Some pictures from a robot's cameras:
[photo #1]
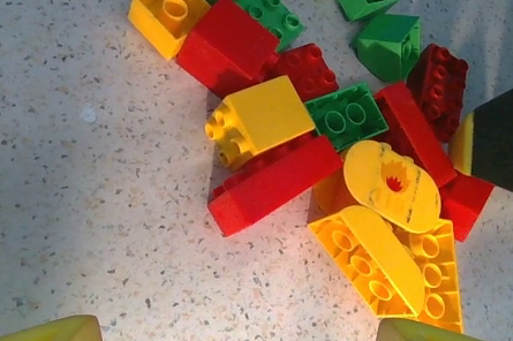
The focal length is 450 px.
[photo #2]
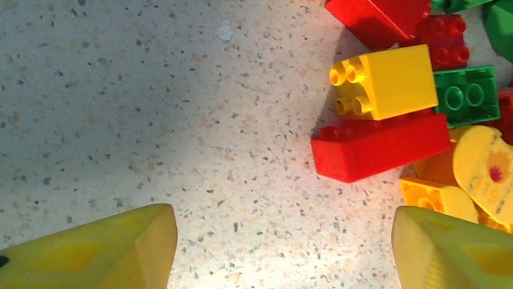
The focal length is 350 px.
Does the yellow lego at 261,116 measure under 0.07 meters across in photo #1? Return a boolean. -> True
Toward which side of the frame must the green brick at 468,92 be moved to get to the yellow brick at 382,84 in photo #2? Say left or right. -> Left
